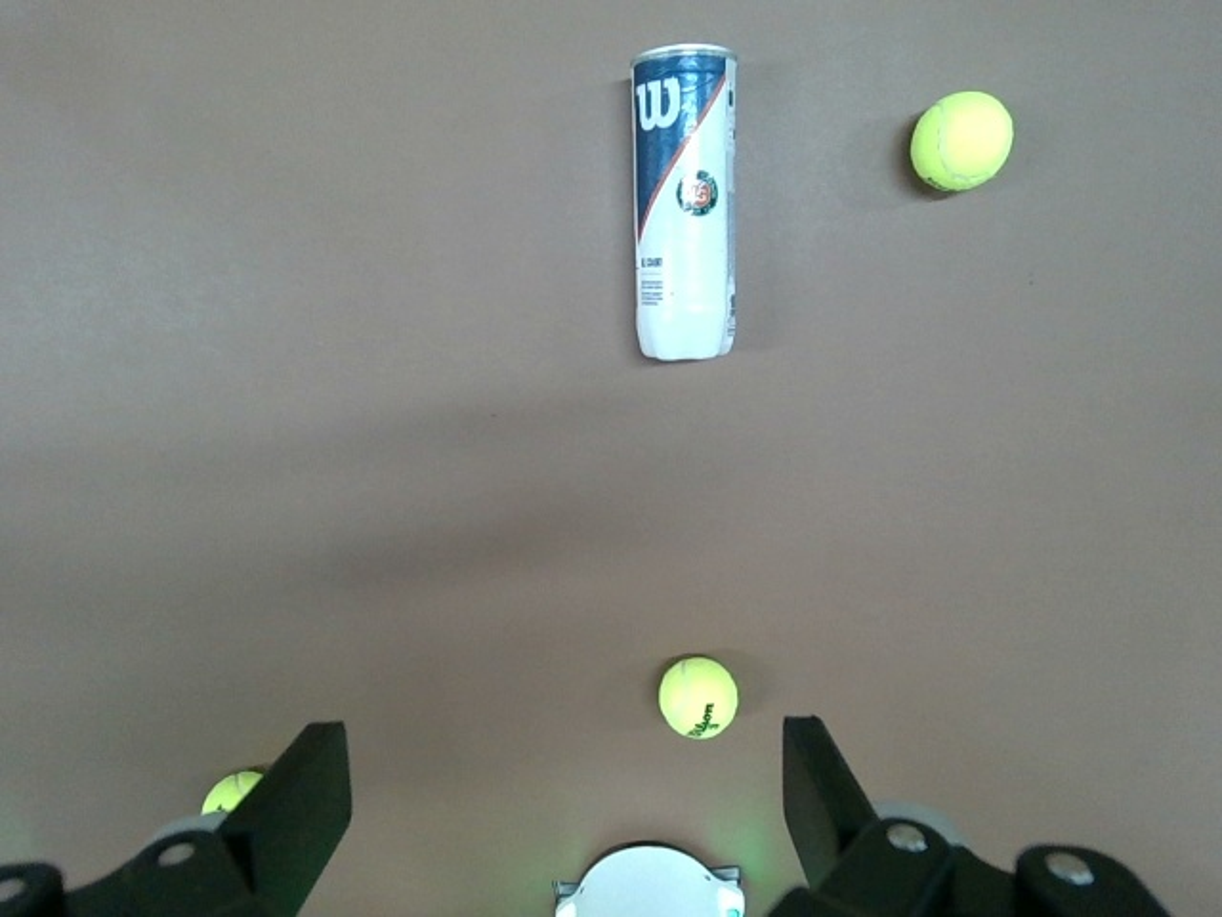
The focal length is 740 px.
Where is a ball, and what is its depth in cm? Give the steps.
Location: (965, 132)
Endpoints: (962, 92), (962, 190)
Size in pixels = 190 − 92 = 98 px
Real size ≈ 6.4 cm
Depth = focal length × real size / size in pixels = 740 × 6.4 / 98 = 48.3 cm
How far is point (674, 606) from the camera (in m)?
0.66
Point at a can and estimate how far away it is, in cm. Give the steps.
Location: (680, 81)
Endpoints: (684, 44), (684, 358)
Size in pixels = 358 − 44 = 314 px
Real size ≈ 20.9 cm
Depth = focal length × real size / size in pixels = 740 × 20.9 / 314 = 49.3 cm
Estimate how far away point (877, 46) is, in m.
0.54
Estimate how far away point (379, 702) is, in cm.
69.9
